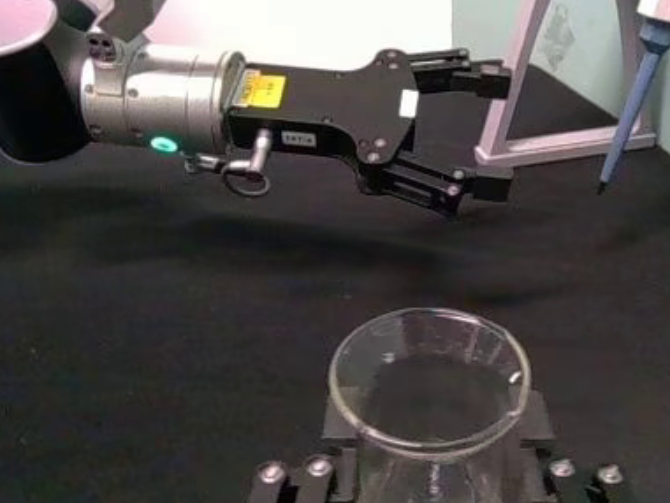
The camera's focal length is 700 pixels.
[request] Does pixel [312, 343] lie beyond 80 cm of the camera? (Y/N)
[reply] N
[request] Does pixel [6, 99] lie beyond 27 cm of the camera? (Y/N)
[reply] Y
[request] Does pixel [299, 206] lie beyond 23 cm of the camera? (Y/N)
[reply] Y
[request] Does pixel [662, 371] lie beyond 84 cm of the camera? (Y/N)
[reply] N
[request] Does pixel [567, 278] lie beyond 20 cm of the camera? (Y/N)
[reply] Y
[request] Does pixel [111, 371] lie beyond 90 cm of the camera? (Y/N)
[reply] N
